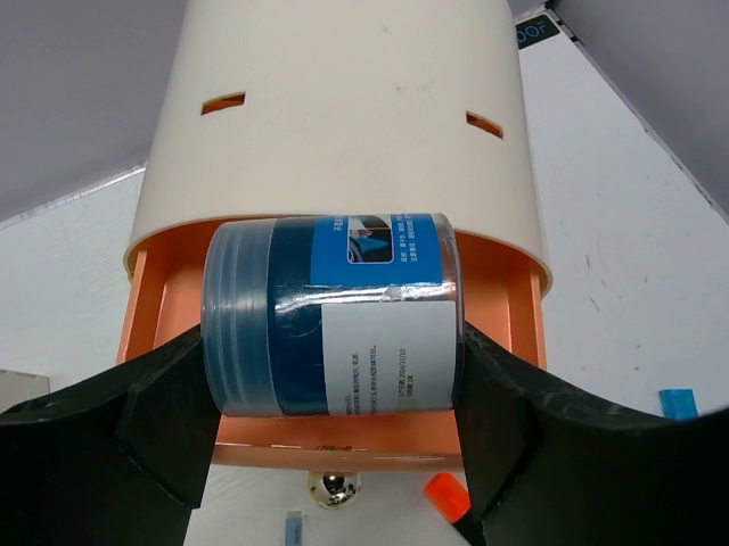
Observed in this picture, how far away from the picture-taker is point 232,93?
0.187 meters

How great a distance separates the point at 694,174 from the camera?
1.729ft

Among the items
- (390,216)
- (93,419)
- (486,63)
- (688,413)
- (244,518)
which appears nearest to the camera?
(93,419)

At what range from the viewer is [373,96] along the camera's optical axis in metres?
0.183

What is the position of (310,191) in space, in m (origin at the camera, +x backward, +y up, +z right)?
(-0.165, 0.032, -0.017)

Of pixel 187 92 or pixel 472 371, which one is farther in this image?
pixel 187 92

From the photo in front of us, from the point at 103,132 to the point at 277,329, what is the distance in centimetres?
38.9

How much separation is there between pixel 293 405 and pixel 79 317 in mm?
363

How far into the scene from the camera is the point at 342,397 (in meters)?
0.114

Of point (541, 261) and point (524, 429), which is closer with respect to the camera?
point (524, 429)

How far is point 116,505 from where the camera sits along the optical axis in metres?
0.078

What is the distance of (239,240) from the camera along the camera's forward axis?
0.382 feet

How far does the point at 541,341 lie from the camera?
0.207m

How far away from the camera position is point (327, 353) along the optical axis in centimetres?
10.8

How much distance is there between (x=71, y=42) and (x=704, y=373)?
60.2 centimetres

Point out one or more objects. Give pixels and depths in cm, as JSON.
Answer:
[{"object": "white label", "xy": [330, 330], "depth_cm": 10.7}]

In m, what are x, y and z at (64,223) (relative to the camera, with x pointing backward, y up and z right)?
(-0.422, 0.051, -0.278)

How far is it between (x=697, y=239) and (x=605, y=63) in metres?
0.258
